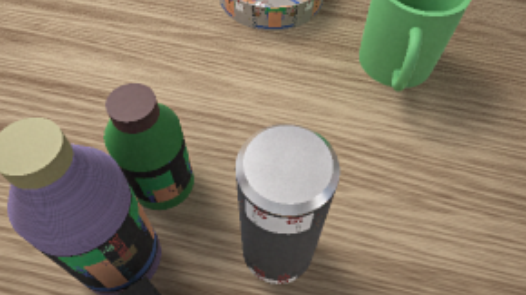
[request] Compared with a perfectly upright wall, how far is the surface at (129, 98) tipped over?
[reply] 90 deg
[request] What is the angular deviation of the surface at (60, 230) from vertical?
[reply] 27 deg
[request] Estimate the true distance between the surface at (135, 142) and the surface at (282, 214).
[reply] 12 cm
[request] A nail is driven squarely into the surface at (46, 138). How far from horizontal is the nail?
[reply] 90 deg
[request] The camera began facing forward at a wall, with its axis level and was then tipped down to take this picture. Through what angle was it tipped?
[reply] 59 deg
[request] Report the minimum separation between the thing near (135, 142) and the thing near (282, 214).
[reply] 6 cm
